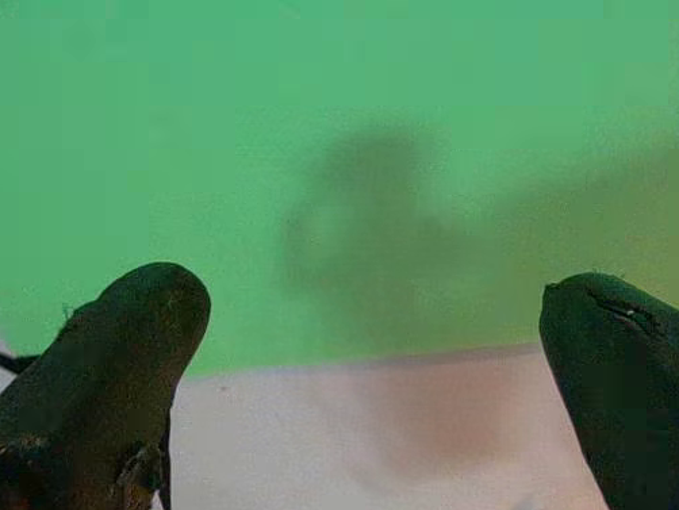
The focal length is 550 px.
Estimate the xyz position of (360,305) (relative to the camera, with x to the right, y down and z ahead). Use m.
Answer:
(0.013, 0.032, 0.357)

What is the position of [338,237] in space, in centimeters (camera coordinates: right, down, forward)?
(-0.1, -1.0, 32.7)

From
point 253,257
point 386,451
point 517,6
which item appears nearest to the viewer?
point 517,6

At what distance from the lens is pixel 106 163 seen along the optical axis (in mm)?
300

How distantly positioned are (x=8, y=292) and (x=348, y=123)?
0.818 feet

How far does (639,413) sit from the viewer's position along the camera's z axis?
0.235 feet

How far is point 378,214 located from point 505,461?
0.877 ft

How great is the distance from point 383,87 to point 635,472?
0.232 meters

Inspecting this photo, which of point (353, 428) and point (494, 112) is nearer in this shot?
point (494, 112)

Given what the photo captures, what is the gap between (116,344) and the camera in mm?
72

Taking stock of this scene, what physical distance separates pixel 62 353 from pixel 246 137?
0.233 metres

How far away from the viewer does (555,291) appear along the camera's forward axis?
101 mm

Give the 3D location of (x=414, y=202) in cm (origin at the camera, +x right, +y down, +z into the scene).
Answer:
(4.2, -3.0, 31.3)

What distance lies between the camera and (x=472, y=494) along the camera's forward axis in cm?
48.9

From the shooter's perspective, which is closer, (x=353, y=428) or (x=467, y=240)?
(x=467, y=240)

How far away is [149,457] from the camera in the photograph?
0.253 feet

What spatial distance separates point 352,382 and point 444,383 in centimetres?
6.6

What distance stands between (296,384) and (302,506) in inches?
6.55

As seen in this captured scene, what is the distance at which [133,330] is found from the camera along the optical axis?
0.250ft

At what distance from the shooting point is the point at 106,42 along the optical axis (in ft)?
0.860

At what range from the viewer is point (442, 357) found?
38.4 cm

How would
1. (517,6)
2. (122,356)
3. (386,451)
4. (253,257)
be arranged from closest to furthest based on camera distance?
(122,356) → (517,6) → (253,257) → (386,451)

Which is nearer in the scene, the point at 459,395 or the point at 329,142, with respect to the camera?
the point at 329,142
